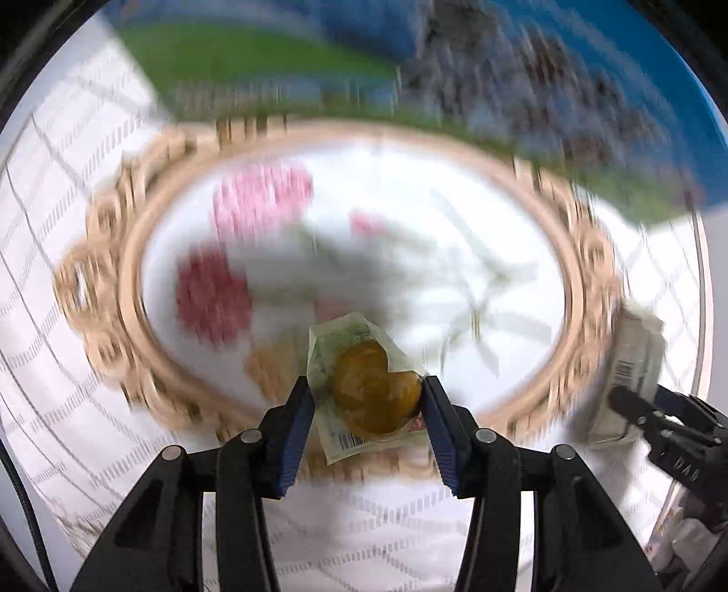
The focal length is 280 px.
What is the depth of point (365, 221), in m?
0.10
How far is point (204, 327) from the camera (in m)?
0.10
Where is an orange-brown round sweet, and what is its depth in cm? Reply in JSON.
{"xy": [375, 401], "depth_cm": 9.3}
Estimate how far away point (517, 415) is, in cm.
11.4
